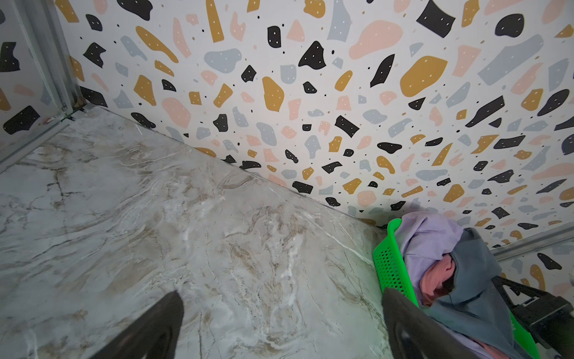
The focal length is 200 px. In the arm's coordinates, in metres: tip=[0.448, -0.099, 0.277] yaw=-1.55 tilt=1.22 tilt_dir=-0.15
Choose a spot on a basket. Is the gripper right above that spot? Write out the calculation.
Basket: at (387, 258)
Where the gripper would land: (198, 353)
Gap right in the image ~ 0.357 m
Gap up in the image ~ 0.163 m
Image right, in the arm's axes = (cos(yaw), sin(yaw)) = (cos(-1.55), sin(-1.55)) = (0.021, -1.000)
Image up, in the arm's axes = (-sin(yaw), cos(yaw)) = (1.000, 0.021)
Move = gap right * image right + gap up * image up = 0.357 * (0.021, -1.000) + 0.163 * (1.000, 0.021) = (0.170, -0.354) m
Goal = tip + move = (0.448, -0.099) + (0.170, -0.354) = (0.618, -0.453) m
Distance to move = sqrt(0.170**2 + (-0.354)**2) = 0.393 m
Lined up (within 0.02 m)? 0.393 >= 0.02, so no
